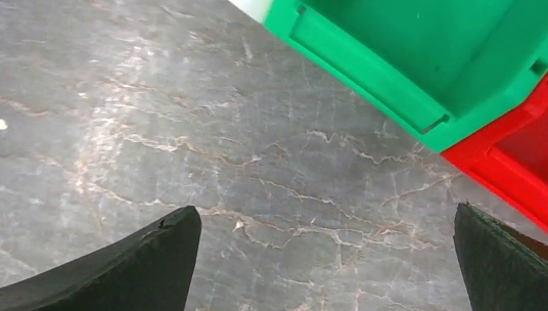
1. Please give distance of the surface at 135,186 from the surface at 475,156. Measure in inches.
They're about 8.1 in apart.
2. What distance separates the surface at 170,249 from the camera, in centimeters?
It's 12.7 cm away.
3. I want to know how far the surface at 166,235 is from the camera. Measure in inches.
Close to 4.9 in.
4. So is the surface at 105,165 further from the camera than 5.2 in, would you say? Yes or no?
Yes.
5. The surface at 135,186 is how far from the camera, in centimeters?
Roughly 29.2 cm from the viewpoint.
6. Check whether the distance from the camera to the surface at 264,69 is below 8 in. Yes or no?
No.
